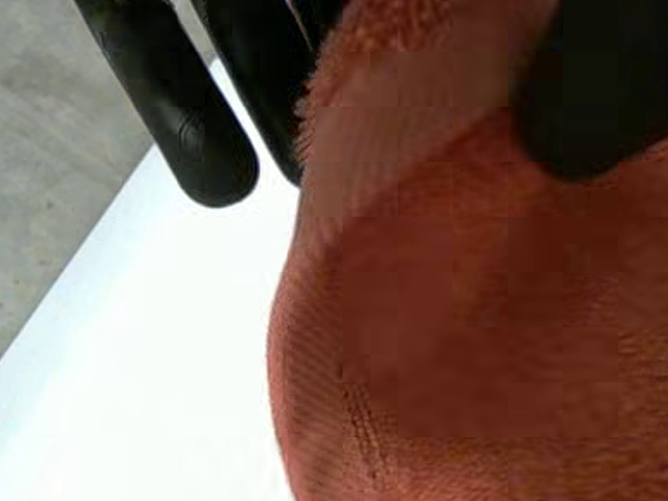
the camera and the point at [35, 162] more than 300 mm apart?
Yes.
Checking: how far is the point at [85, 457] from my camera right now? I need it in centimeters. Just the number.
37
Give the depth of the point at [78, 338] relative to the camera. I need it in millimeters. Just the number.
464
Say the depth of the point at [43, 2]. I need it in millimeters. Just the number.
554
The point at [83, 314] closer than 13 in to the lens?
No.
